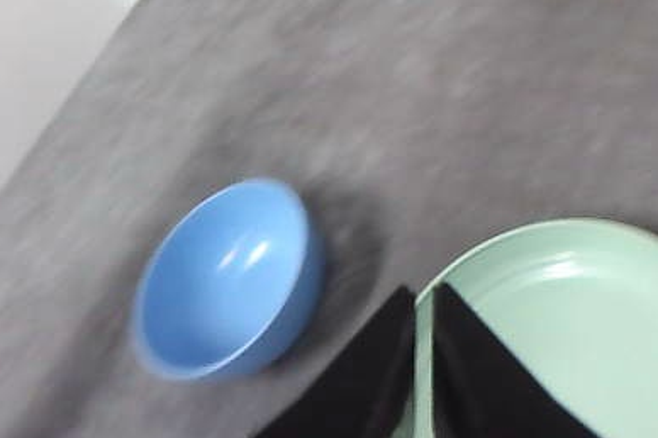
Input: Tell me whether the green plate at (x=609, y=359) is left or right of the end effector.
Output: Right.
Input: From the tips of the fingers, how far forward along the approach axis is the green plate at (x=609, y=359)?
Output: Approx. 218 millimetres.
Input: How far is the green plate at (x=609, y=359) from the tool's pointing line, up or down, in the wrist camera image?
Output: 180 millimetres down.
